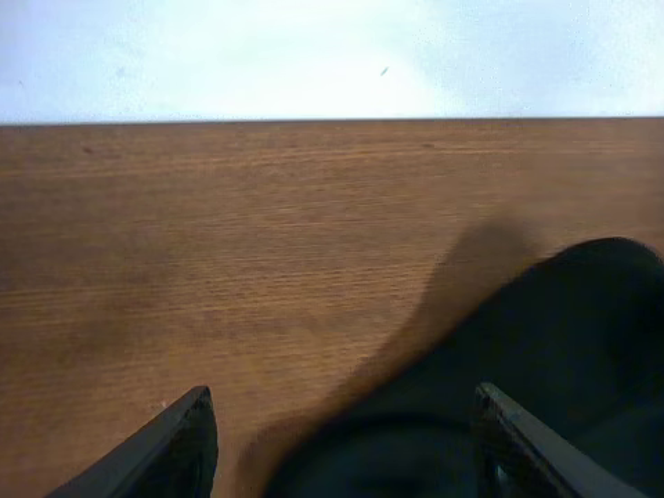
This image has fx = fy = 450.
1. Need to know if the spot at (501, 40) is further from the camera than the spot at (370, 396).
Yes
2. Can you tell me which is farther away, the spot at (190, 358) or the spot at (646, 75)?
The spot at (646, 75)
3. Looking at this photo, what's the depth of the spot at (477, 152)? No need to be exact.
253 mm
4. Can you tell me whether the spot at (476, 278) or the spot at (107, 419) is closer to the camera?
The spot at (107, 419)
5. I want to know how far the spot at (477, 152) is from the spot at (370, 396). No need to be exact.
149 mm
